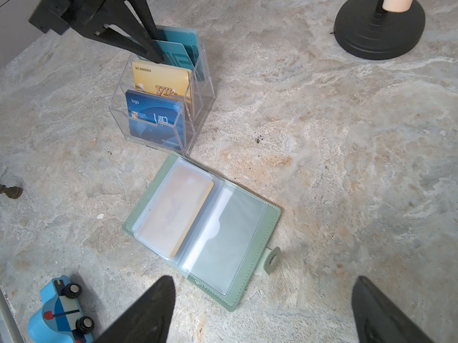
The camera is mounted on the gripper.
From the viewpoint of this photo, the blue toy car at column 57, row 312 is 21 cm away.
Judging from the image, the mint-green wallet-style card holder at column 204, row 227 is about 17 cm long.
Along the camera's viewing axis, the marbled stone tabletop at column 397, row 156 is 25 cm out.
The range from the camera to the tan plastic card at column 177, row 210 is 25 cm.
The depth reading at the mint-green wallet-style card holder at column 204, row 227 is 24 cm.
